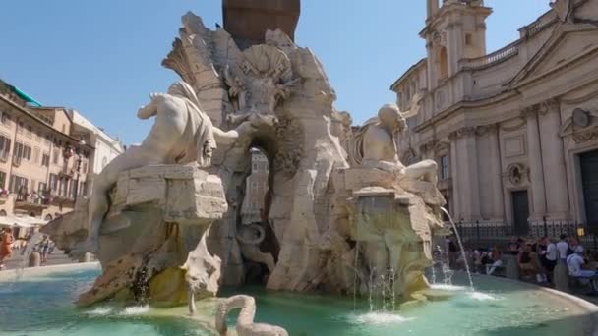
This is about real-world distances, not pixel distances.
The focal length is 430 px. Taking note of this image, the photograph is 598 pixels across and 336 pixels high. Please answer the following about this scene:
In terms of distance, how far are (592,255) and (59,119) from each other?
1370 inches

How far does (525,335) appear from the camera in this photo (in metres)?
4.15

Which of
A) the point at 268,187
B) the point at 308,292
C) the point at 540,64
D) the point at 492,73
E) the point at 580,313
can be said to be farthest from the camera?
the point at 492,73

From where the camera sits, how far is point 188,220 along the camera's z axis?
4949 mm

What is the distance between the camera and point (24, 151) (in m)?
27.4

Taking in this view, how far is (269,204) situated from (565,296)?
16.7ft

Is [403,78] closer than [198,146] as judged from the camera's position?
No

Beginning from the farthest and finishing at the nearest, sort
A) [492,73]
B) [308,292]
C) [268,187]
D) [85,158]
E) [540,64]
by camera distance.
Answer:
1. [85,158]
2. [492,73]
3. [540,64]
4. [268,187]
5. [308,292]

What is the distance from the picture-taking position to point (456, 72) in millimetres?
27953

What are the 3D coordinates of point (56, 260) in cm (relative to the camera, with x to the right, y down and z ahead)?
(-873, 335, 1552)

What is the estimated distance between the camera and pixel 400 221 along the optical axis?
549cm

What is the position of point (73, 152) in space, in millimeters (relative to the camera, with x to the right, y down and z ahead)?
(-17875, -1207, 34125)

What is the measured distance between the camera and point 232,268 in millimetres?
7395

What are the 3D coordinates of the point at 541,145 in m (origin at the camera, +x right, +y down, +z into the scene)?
(12.47, -1.14, 22.16)

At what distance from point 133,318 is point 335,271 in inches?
121

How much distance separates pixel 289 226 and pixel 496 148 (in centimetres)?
2227

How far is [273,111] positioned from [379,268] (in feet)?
11.0

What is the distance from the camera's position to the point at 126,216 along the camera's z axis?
5.21 metres

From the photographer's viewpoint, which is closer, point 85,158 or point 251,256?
point 251,256

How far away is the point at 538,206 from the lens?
21.5 meters

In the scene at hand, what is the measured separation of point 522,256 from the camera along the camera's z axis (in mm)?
10438

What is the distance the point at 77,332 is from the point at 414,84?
118ft

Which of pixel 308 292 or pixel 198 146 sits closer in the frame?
pixel 198 146
